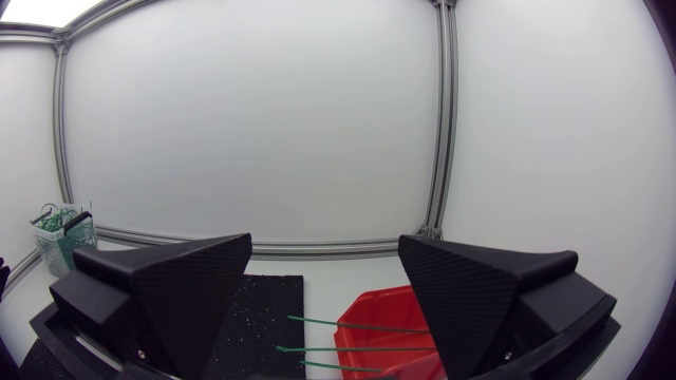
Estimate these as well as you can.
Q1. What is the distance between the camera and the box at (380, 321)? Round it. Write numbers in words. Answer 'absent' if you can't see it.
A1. thirty-five centimetres

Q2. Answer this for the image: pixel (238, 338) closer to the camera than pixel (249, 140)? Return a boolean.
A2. true

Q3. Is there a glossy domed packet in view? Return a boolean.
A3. false

